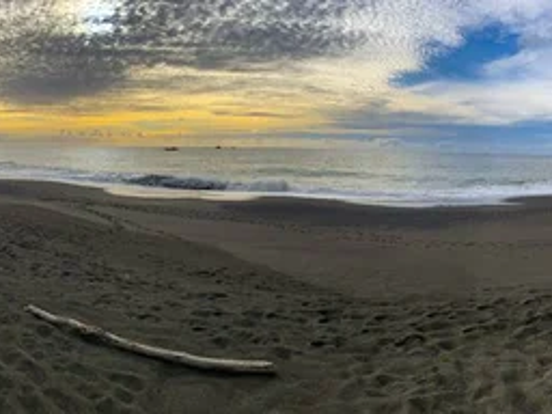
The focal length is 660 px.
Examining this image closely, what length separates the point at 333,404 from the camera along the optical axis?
6.25 m

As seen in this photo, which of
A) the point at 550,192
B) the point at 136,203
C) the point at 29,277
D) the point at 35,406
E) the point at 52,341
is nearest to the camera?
the point at 35,406

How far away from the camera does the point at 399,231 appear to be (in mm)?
19714

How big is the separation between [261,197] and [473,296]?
21.7m

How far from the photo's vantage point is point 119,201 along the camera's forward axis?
28393 mm

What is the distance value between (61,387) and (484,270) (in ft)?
30.3

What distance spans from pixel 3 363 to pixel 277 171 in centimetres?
5850

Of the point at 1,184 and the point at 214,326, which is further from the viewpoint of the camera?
the point at 1,184

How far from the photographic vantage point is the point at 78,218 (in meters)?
19.1

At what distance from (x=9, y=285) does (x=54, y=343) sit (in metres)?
2.97

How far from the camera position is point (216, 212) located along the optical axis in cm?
2451

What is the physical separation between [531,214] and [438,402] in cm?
2058

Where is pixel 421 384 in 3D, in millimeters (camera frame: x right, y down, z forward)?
(1416, 1736, 6513)

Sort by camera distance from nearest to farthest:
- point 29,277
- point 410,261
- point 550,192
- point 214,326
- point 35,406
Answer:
point 35,406
point 214,326
point 29,277
point 410,261
point 550,192

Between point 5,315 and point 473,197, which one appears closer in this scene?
point 5,315

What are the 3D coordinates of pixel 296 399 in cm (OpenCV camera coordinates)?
(19, 185, 635)

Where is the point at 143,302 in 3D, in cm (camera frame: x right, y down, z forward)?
(-193, 139, 956)

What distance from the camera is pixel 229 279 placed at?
1191 centimetres

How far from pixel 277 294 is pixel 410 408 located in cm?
497

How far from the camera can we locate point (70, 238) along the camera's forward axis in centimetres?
1511

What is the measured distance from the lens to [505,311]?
358 inches

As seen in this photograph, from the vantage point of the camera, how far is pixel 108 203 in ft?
88.3

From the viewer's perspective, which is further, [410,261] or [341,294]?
[410,261]
